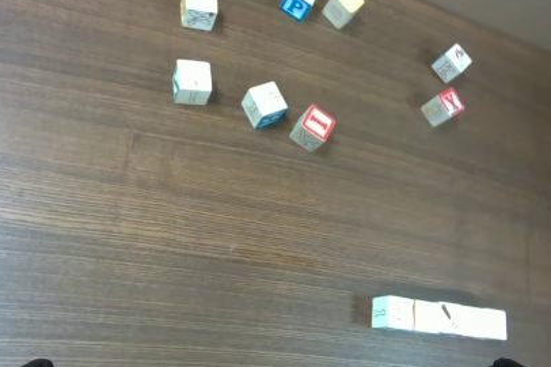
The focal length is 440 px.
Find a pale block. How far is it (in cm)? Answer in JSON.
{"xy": [455, 61], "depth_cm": 53.9}
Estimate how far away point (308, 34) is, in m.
0.503
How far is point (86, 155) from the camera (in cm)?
38.0
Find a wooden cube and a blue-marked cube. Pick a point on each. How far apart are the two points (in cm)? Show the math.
Wooden cube: at (312, 129), depth ≈ 43.5 cm
Blue-marked cube: at (265, 105), depth ≈ 42.2 cm
Gap in the image plane ≈ 5.1 cm
Depth gap = 43.5 - 42.2 = 1.3 cm
Total distance = √(gap in the image plane² + depth gap²) = √(5.1² + 1.3²) = 5.3 cm
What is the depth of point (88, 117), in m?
0.388
